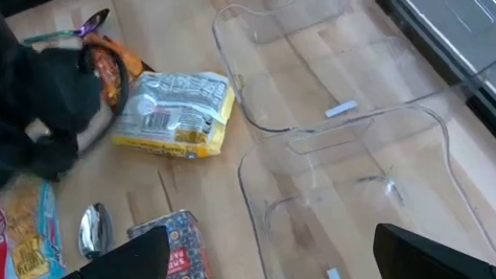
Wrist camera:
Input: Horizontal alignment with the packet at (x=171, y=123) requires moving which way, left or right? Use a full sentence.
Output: Aligning the TCP with the packet at (x=171, y=123) requires a shift to the left.
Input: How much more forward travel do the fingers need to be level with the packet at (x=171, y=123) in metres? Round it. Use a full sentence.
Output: The fingertips would draw level with the packet at (x=171, y=123) after a forward move of 0.28m.
